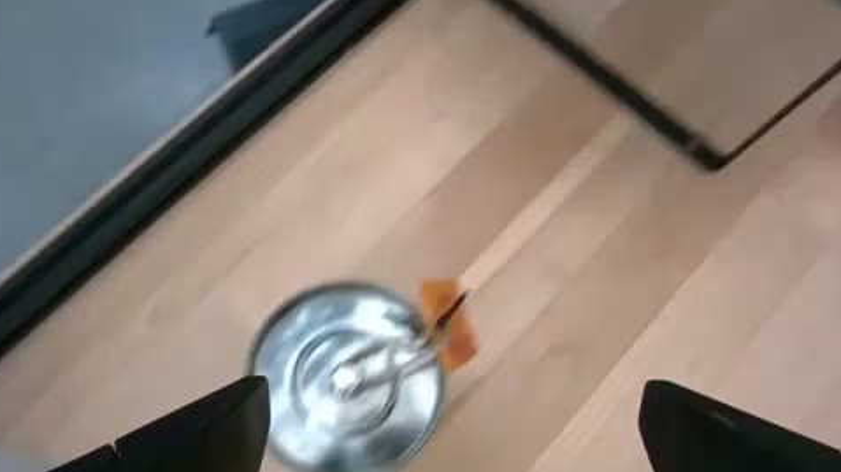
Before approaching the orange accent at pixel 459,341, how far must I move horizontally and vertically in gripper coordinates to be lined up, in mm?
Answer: It's 12 mm right and 34 mm down.
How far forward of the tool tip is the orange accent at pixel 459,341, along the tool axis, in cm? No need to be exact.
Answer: The orange accent at pixel 459,341: 11 cm.
